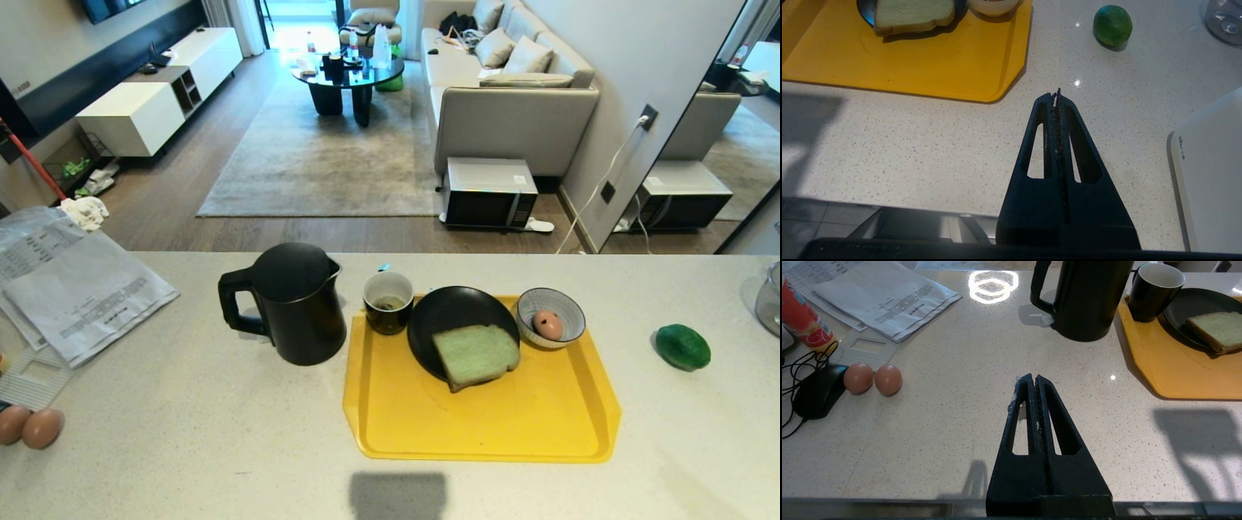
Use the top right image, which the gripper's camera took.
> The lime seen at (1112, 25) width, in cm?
7.1 centimeters
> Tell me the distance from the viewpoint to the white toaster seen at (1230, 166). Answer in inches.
10.7 inches
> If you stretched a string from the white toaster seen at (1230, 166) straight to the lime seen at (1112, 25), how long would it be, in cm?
27.8 centimeters
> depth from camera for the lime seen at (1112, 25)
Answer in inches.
17.4 inches
